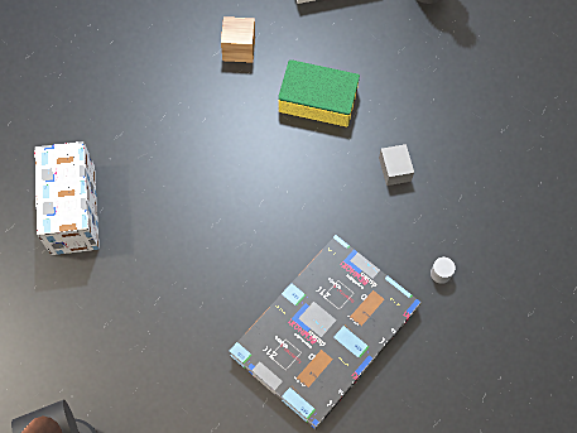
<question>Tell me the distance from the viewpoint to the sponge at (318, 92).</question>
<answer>1209 millimetres.</answer>
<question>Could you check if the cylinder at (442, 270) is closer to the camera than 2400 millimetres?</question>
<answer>Yes.</answer>
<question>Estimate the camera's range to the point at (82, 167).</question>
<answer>1114 millimetres.</answer>
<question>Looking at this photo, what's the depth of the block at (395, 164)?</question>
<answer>1174 millimetres.</answer>
